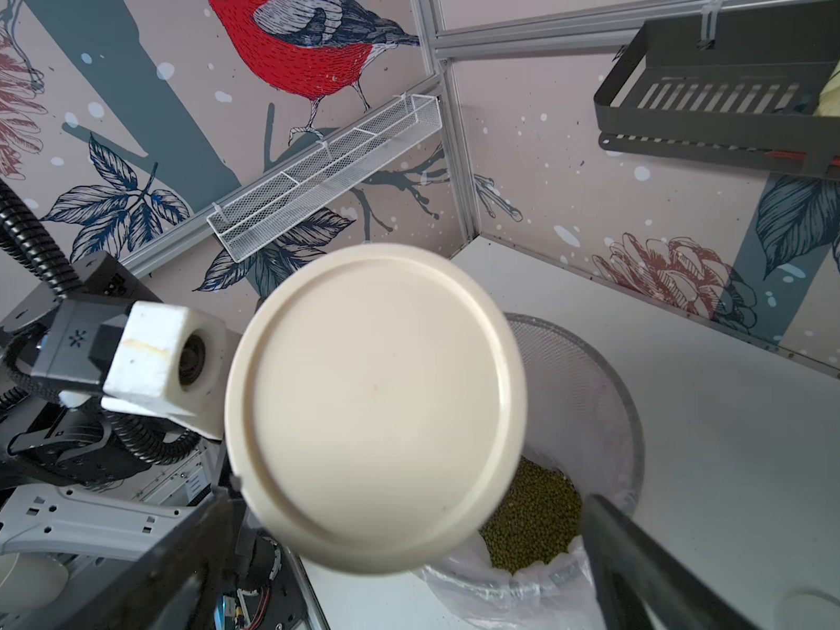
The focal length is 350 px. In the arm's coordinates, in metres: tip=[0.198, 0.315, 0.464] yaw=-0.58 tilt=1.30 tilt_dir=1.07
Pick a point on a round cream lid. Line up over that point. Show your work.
Round cream lid: at (377, 388)
Spot straight below the gripper: (404, 512)
Gap right in the picture ~ -0.002 m
Gap up in the picture ~ 0.023 m
Picture right, in the arm's axes = (cos(yaw), sin(yaw)) = (cos(-0.58), sin(-0.58)) = (0.836, -0.548)
Picture up, in the arm's axes = (-sin(yaw), cos(yaw)) = (0.548, 0.836)
Move = gap right * picture right + gap up * picture up = -0.002 * (0.836, -0.548) + 0.023 * (0.548, 0.836) = (0.011, 0.020) m
New position = tip + move = (0.198, 0.315) + (0.011, 0.020) = (0.209, 0.335) m
Length of the move = sqrt(0.011**2 + 0.020**2) = 0.023 m
Lined up already (within 0.02 m)? 0.023 >= 0.02, so no
